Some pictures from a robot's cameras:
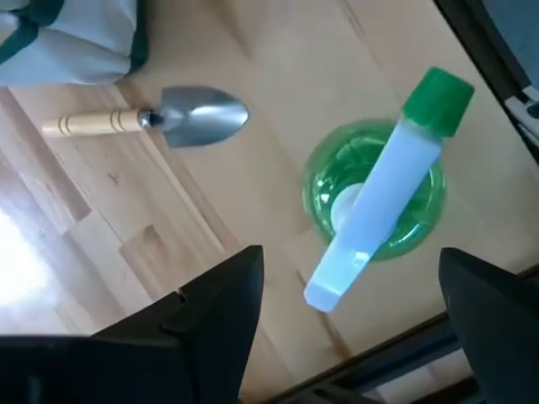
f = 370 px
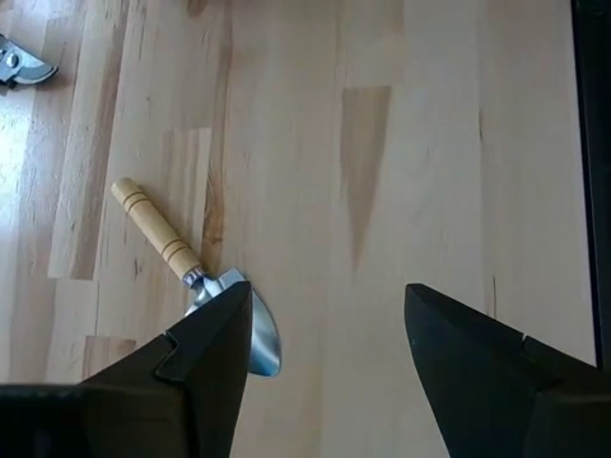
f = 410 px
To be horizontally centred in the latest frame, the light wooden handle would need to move right.
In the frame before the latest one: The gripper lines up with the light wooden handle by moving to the left.
